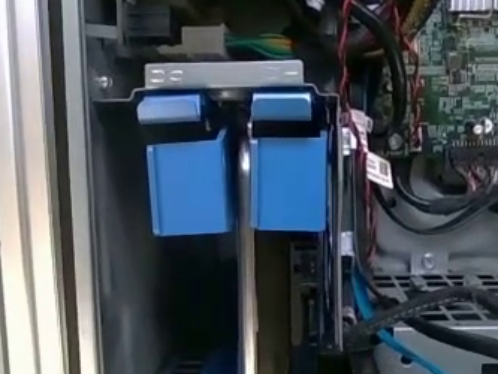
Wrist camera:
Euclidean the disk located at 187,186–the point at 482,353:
12.1 cm
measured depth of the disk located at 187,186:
16.8 cm
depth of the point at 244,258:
17.5 cm
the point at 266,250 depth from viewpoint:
17.4 cm
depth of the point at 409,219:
30.7 cm
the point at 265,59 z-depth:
23.7 cm
